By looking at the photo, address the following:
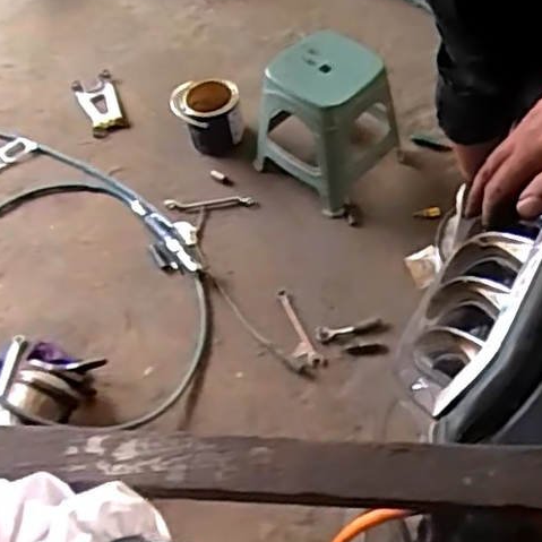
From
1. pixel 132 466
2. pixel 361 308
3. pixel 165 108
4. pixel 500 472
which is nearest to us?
pixel 500 472

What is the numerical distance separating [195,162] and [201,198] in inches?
5.12

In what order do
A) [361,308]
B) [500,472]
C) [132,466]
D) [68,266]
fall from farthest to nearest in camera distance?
1. [68,266]
2. [361,308]
3. [132,466]
4. [500,472]

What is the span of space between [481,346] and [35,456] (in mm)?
272

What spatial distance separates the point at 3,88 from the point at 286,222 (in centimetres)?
94.0

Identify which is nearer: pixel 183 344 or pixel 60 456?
pixel 60 456

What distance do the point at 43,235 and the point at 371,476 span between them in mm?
1637

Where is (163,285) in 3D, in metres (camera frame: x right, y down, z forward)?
(-0.250, 0.031, 1.820)

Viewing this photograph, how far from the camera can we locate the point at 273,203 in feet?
6.28

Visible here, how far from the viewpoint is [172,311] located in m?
1.78

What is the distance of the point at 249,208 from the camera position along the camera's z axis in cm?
191.0

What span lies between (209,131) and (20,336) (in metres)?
0.68

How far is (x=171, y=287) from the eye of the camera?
180.9cm

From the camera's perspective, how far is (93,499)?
1.235 ft

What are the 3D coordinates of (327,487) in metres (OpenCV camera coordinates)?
(0.031, 0.114, 0.410)

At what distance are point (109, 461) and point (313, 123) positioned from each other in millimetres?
1367

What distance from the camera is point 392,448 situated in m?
0.41

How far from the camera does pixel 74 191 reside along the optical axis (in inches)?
77.87

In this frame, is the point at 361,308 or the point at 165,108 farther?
the point at 165,108

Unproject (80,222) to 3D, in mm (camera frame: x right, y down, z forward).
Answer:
(-468, -125, 1925)

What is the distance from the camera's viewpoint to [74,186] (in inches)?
78.23

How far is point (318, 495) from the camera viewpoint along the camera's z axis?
0.41 meters
